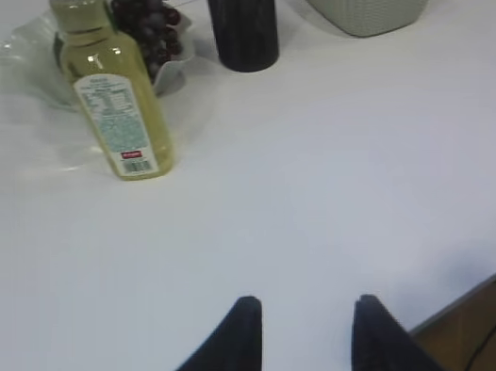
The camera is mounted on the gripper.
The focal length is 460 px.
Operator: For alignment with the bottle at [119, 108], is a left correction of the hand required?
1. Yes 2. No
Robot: 1. Yes
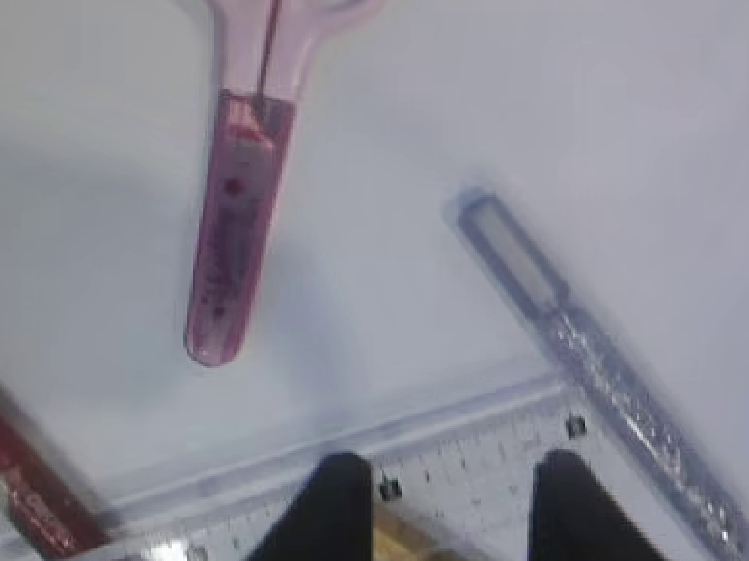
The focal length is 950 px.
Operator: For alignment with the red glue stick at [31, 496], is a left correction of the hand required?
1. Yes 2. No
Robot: 1. Yes
